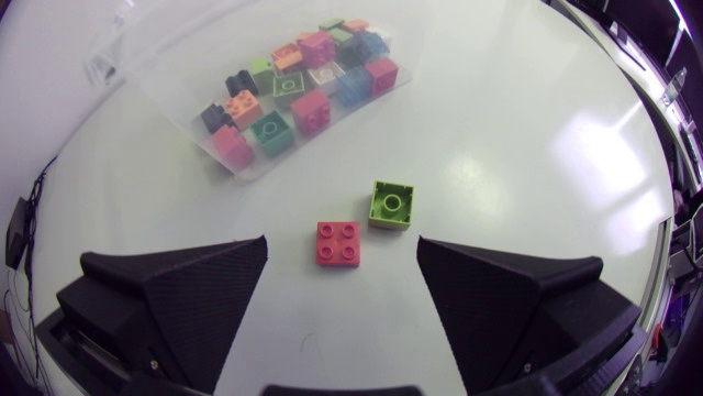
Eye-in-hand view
Q1. Measure the width of the red brick near (x=339, y=242) from the image.
A1. 32 millimetres

Q2. i need the depth for the lime brick near (x=392, y=206)
A2. 194 millimetres

